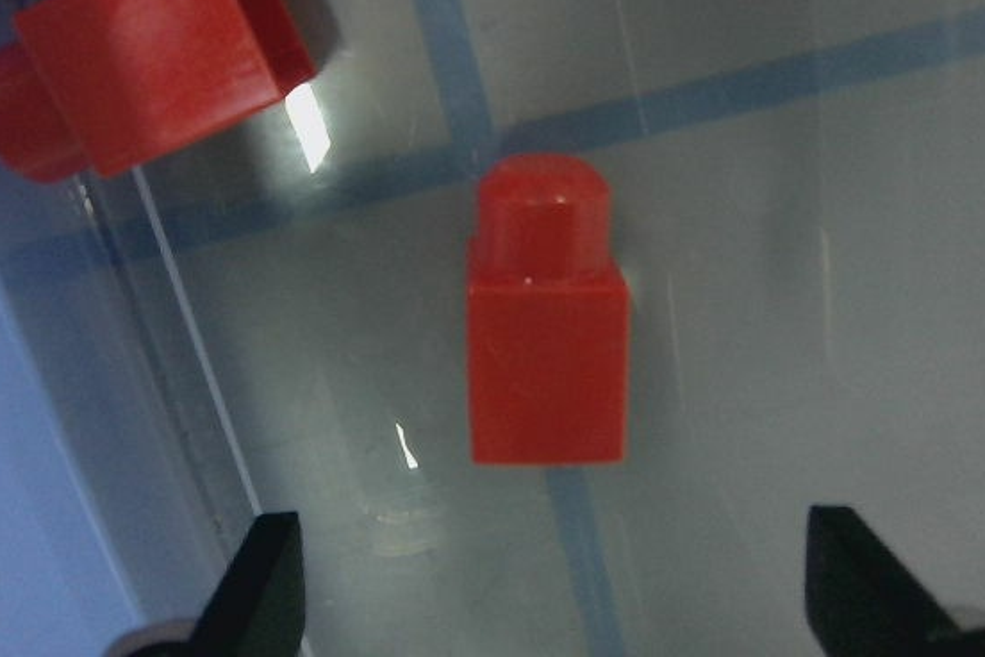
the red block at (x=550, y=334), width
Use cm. ~3.1 centimetres
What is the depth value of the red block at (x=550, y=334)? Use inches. ~6.2 inches
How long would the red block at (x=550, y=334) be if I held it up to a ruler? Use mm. ~62 millimetres
